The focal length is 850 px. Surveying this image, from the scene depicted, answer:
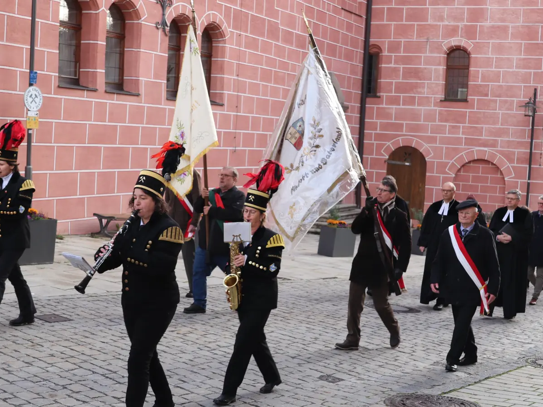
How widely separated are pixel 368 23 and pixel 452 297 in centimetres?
1980

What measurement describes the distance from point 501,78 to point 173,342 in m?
19.9

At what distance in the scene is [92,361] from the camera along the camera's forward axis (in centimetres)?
753

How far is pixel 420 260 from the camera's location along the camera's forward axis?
19.0 meters

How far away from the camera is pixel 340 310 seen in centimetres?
1143

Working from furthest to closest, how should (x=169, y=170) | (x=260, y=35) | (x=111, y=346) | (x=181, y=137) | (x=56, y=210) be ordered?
(x=260, y=35) → (x=56, y=210) → (x=181, y=137) → (x=111, y=346) → (x=169, y=170)

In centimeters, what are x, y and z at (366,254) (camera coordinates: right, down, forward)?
(100, 54, 896)

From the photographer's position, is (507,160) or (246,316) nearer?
(246,316)

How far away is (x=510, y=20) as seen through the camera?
1015 inches

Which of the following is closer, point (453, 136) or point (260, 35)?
point (260, 35)

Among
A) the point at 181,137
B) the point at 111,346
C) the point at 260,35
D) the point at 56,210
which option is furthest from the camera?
the point at 260,35

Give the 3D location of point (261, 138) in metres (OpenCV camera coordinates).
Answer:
(-0.26, -1.74, 22.53)

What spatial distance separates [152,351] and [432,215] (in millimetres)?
7841

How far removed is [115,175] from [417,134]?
1242 centimetres

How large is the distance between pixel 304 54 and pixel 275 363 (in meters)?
17.8

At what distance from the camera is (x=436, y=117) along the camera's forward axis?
26623 mm

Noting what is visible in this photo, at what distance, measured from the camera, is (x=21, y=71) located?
48.5ft

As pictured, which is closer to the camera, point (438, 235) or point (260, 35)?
point (438, 235)

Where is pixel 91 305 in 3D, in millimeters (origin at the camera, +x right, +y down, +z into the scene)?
(-2164, 1230, 10097)

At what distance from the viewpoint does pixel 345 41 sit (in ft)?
84.8

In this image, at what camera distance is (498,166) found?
26.2 metres

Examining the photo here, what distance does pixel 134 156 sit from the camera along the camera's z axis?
17.9 m

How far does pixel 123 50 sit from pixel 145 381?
1311 cm
